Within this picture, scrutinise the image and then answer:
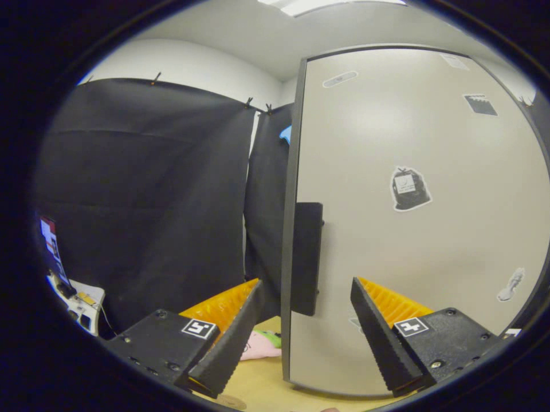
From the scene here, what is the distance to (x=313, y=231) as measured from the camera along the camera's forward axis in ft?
0.661

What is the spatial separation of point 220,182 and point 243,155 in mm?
275

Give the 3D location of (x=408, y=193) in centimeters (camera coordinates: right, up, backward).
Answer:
(13.3, 1.5, -14.7)

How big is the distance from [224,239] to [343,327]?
0.891m

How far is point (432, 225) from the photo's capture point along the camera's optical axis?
0.418 ft

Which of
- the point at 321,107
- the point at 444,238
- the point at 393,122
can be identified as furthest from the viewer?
the point at 321,107

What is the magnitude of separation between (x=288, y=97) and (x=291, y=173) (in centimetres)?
167.6

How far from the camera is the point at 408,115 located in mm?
147

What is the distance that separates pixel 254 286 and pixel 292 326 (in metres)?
0.159

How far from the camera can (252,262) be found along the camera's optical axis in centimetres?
104.9

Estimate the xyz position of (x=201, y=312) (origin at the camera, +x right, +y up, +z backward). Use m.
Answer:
(-0.048, -0.072, -0.087)

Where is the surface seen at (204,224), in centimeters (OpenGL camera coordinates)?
(-35.4, -10.2, -86.6)

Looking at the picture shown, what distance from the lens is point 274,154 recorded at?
45.18 inches

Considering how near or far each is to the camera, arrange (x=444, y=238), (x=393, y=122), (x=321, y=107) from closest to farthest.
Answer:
(x=444, y=238)
(x=393, y=122)
(x=321, y=107)

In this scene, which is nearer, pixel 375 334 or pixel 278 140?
pixel 375 334

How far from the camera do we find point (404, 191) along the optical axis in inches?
5.92

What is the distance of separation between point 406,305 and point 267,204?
103.6cm

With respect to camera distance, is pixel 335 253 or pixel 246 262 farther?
pixel 246 262

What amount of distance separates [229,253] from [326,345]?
2.946 feet

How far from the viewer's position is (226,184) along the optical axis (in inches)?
38.85

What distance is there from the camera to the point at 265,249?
1032 mm

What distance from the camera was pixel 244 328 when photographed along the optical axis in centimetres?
8.8

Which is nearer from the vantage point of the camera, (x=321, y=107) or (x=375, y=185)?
(x=375, y=185)
